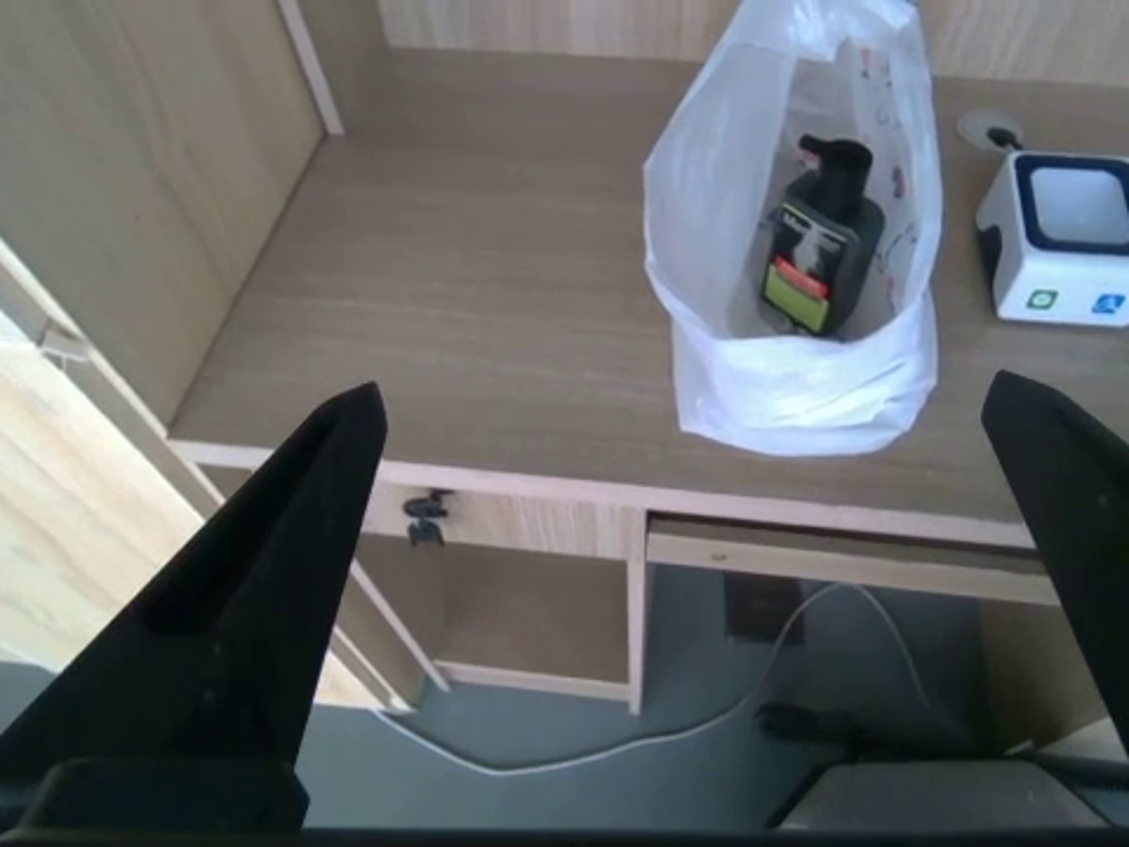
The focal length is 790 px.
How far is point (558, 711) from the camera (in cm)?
106.7
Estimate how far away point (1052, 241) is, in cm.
51.0
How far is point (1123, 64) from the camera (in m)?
0.674
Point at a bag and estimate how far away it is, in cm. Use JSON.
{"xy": [814, 69], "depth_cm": 59.9}
